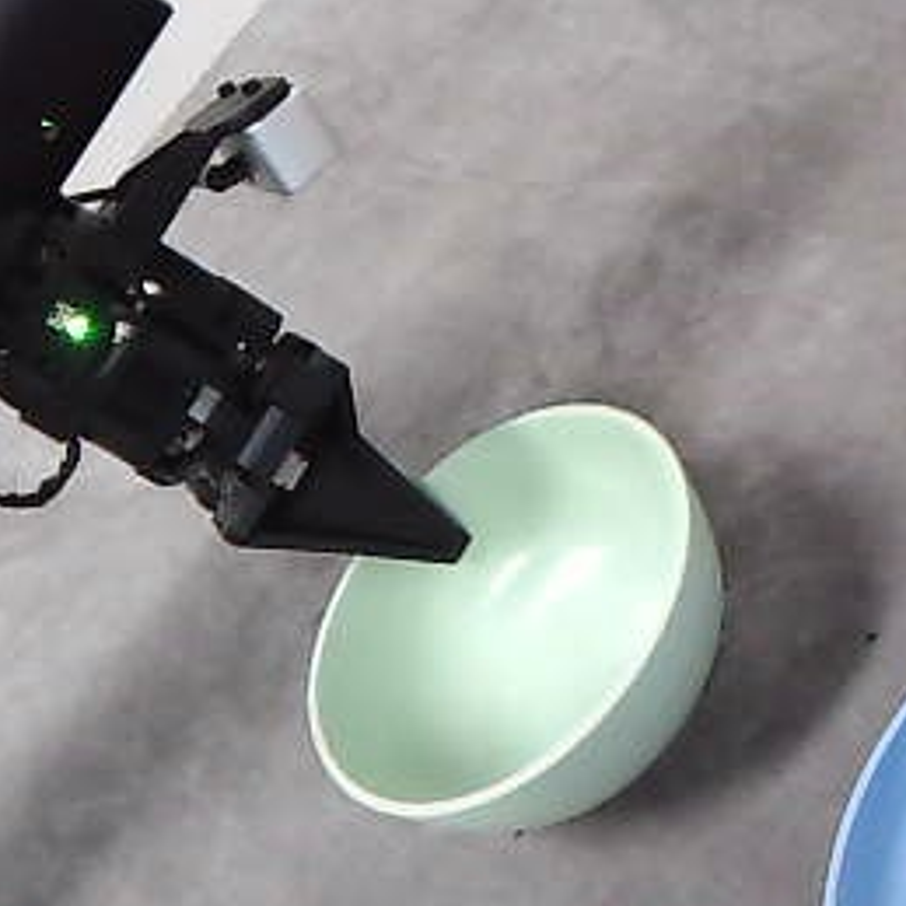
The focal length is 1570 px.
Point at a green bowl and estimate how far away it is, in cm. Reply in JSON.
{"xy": [487, 690], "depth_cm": 49.1}
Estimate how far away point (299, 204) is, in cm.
73.2
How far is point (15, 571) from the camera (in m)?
0.690
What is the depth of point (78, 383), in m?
0.414
